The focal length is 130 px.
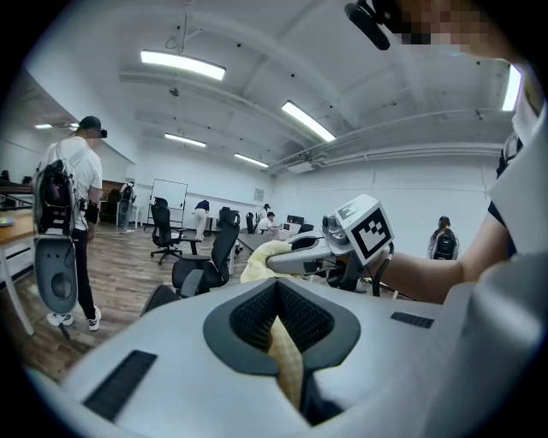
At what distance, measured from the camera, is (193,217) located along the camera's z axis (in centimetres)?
462.5

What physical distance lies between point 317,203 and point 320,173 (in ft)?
3.581

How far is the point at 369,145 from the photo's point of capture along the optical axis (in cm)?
275.1

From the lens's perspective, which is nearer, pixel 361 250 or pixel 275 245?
pixel 361 250

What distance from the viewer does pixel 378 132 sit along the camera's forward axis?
2.447 meters

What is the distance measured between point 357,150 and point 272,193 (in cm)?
421.3

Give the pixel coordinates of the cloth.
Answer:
(287, 364)

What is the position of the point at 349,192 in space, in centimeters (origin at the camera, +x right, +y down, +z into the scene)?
(212.4, -70.5, 334.8)

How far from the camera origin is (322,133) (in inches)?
88.19

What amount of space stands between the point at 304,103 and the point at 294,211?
3614 millimetres

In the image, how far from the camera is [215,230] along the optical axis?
5148mm

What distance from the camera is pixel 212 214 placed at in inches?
198.64

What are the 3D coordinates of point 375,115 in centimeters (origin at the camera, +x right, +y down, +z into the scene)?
(239.8, -241.5, 214.0)

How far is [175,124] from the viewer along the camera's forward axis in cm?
306.9

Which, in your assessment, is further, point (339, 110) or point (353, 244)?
point (339, 110)

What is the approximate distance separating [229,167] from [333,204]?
4.343 m

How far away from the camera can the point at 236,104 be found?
241.9 centimetres

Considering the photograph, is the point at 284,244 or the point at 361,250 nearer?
the point at 361,250
